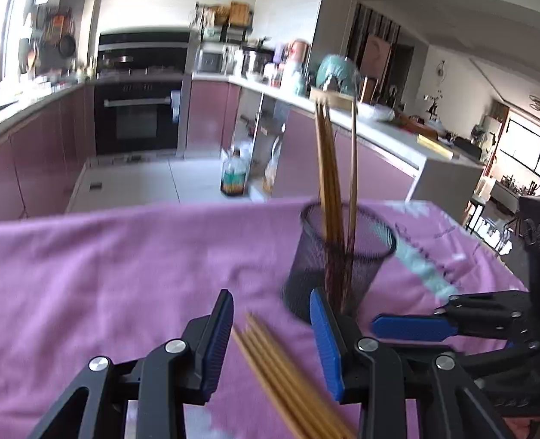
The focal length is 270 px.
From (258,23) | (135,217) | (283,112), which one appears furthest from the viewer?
(258,23)

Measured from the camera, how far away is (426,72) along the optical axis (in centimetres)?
345.6

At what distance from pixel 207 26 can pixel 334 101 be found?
6.258 ft

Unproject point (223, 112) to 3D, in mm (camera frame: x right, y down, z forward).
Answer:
(-415, -950, 2206)

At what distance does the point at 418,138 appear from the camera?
96.6 cm

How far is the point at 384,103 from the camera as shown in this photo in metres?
2.384

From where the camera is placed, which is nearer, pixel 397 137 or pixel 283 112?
pixel 397 137

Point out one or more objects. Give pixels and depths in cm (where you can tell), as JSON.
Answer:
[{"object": "black mesh cup", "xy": [340, 271]}, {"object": "pink flowered cloth", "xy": [76, 277], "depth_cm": 21.4}, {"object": "black oven", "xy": [138, 116], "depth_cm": 188.9}]

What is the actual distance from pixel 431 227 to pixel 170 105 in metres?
2.128

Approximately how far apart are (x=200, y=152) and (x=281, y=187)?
117.4 cm

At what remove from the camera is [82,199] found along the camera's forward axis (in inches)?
59.74

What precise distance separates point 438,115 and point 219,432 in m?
5.378

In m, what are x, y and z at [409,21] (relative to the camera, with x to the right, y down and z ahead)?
(2.048, -2.956, 2.687)

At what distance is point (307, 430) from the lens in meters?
0.146

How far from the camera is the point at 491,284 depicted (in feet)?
1.073

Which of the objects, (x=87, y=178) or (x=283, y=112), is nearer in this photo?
(x=283, y=112)

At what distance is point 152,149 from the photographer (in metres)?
2.118

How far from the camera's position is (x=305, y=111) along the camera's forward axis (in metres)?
1.191
